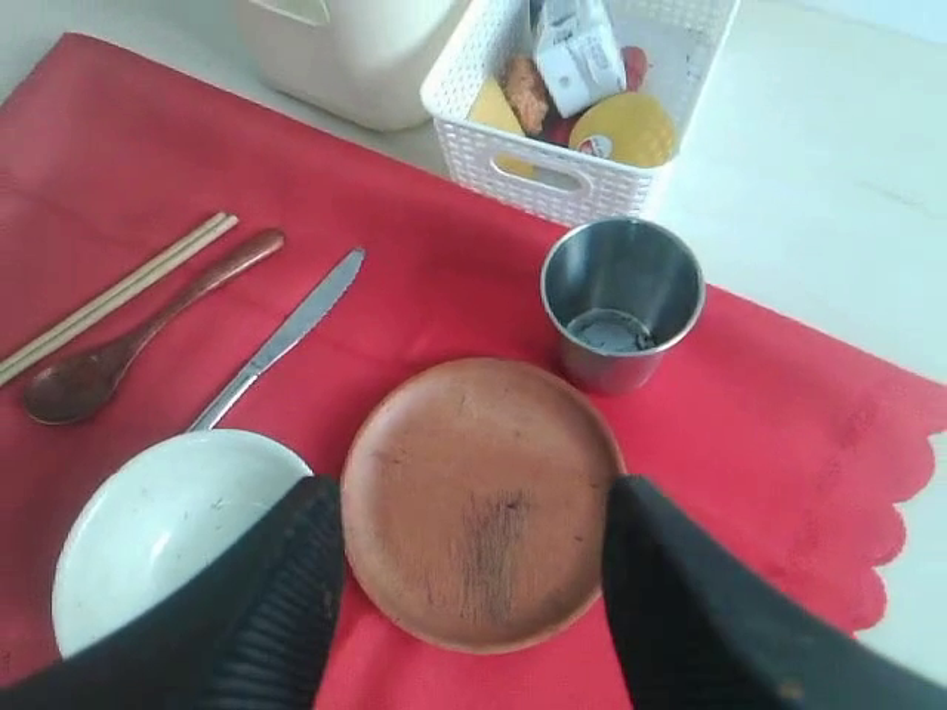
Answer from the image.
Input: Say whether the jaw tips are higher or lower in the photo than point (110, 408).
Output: lower
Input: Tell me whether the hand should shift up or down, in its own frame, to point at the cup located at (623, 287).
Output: down
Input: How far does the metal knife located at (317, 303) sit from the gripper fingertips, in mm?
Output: 350 mm
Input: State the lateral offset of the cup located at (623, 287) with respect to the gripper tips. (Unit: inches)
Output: right: 3.5 in
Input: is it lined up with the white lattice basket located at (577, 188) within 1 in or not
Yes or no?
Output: no
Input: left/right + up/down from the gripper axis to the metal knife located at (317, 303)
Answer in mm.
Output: left: 93 mm, then down: 72 mm
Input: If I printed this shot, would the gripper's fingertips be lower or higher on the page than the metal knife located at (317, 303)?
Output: lower
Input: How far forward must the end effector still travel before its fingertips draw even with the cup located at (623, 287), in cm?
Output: 29.2 cm
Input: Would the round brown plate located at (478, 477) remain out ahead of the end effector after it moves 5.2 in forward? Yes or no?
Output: yes
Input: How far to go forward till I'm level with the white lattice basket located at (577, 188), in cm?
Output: 32.1 cm
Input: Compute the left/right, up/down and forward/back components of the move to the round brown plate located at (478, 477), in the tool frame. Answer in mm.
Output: right: 5 mm, then down: 138 mm, then forward: 235 mm
